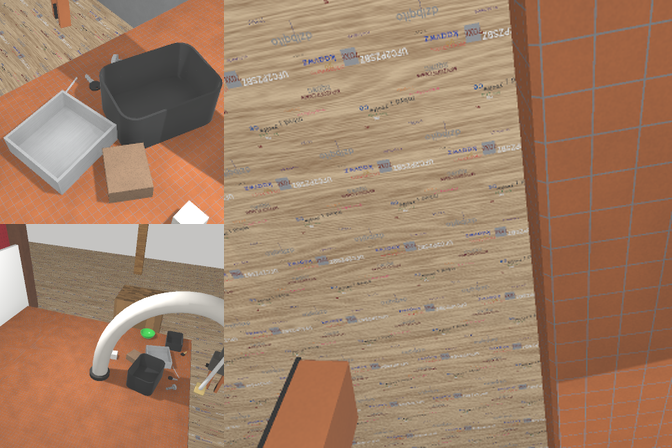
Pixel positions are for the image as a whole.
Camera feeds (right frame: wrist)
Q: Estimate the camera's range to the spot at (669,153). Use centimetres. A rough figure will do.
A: 10
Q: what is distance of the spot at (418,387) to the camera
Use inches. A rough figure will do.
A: 62
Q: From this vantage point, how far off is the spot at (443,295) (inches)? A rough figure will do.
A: 51
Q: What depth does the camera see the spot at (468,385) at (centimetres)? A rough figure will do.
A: 158
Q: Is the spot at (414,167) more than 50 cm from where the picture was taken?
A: Yes.
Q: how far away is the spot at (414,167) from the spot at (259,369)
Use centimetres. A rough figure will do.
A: 102
